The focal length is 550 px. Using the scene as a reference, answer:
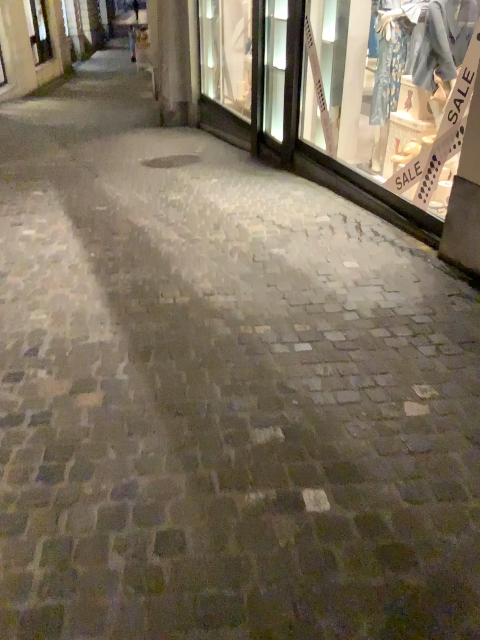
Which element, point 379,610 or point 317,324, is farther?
point 317,324

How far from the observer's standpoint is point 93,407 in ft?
6.82

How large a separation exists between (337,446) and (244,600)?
2.12 feet

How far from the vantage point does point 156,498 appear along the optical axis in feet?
5.44

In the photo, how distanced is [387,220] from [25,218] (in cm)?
295

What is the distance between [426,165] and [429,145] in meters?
0.15

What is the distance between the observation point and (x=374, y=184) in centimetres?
451

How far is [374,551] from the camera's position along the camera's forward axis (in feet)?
4.87

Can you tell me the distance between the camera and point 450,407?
6.73ft

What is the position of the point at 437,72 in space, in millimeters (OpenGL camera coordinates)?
(1446, 1819, -4045)

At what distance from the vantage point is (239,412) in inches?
80.2

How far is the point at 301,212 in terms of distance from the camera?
4500 millimetres

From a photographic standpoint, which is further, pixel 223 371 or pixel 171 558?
pixel 223 371

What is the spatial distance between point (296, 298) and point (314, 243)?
3.21ft

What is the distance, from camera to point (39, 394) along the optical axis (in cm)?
217

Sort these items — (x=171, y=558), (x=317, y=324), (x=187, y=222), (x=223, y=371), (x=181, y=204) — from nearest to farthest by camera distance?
1. (x=171, y=558)
2. (x=223, y=371)
3. (x=317, y=324)
4. (x=187, y=222)
5. (x=181, y=204)

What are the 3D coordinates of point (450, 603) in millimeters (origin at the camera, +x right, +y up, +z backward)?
(509, -686, -1356)

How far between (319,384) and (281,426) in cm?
31

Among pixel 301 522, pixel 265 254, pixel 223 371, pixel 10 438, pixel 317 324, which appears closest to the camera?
pixel 301 522

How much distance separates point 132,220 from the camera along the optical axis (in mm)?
4447

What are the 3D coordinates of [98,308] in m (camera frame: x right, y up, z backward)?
(-0.74, 0.06, -2.91)

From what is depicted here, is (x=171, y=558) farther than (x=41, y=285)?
No

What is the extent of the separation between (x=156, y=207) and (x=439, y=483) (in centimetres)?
367
